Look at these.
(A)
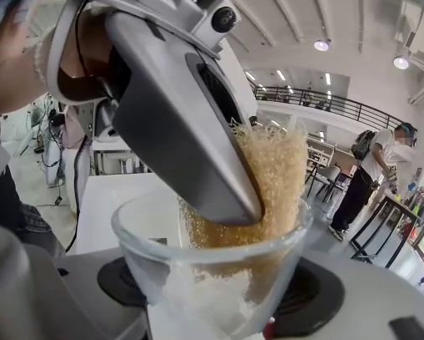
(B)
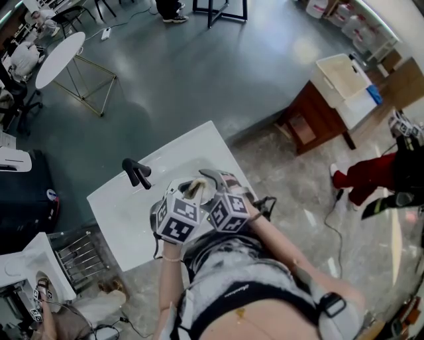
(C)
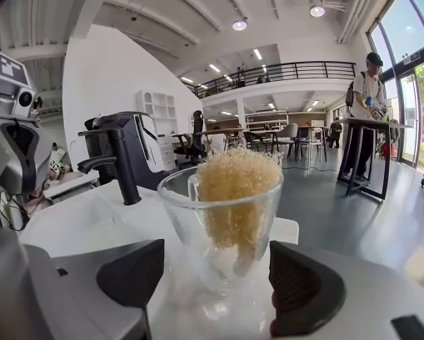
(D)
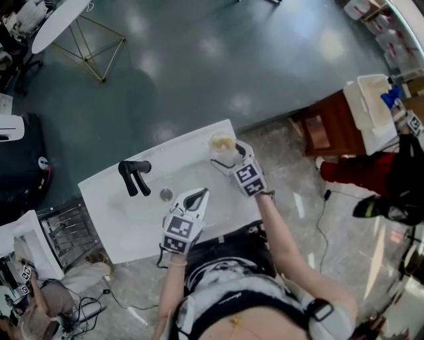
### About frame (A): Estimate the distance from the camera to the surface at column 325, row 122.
Around 12.3 ft.

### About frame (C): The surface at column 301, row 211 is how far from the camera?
Around 2.8 ft.

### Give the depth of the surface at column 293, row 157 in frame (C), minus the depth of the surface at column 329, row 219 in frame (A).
4.1 ft.

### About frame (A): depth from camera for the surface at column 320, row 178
Around 6.6 ft.

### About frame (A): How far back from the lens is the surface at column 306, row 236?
Around 3.3 ft.

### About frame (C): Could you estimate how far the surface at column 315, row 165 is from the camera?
Around 6.2 ft.

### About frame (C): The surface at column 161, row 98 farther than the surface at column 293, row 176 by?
Around 4.0 ft.

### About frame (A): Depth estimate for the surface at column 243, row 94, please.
Around 11.7 ft.

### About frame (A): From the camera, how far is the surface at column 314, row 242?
Around 3.1 ft.

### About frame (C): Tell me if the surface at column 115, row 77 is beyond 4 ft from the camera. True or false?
True.

